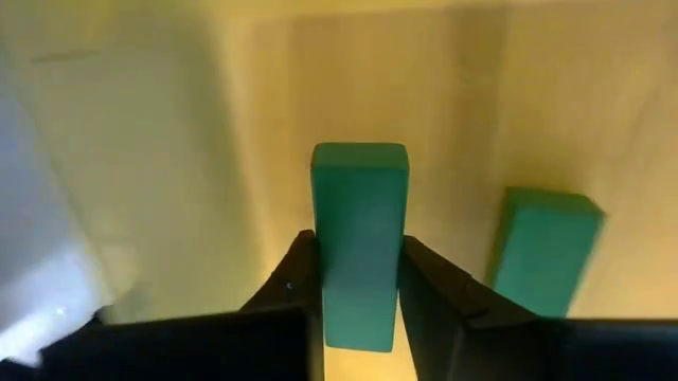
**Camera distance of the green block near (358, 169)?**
Approximately 8.1 centimetres.

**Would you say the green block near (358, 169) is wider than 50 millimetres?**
no

